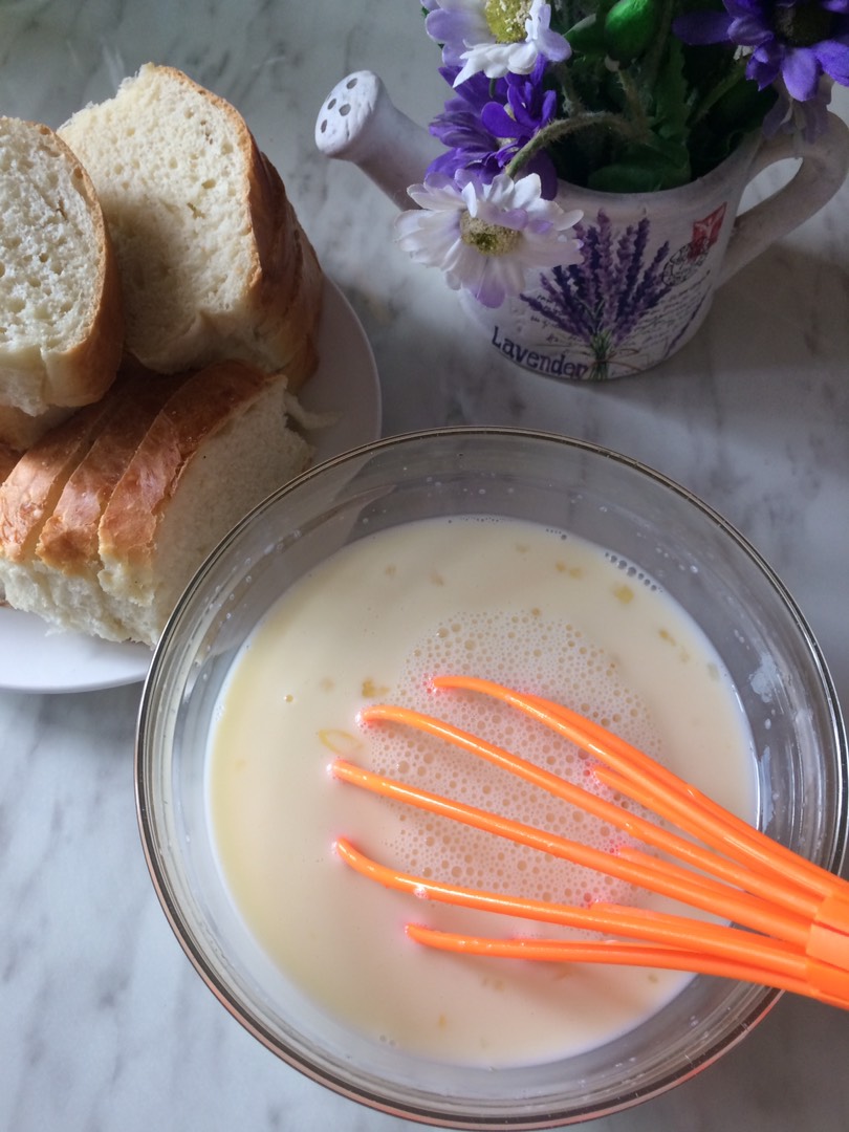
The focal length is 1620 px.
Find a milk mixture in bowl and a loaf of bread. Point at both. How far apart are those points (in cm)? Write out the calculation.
Milk mixture in bowl: at (392, 656), depth ≈ 51.9 cm
Loaf of bread: at (199, 229), depth ≈ 53.4 cm
Gap across the image ≈ 15.4 cm
Depth gap = 53.4 - 51.9 = 1.5 cm
Straight-line distance = √(gap across the image² + depth gap²) = √(15.4² + 1.5²) = 15.5 cm
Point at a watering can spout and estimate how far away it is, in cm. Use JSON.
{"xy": [375, 135], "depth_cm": 48.8}
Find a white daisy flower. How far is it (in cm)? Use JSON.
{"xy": [485, 232], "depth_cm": 45.7}
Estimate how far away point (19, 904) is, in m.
0.52
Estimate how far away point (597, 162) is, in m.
0.48
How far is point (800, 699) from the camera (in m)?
0.50
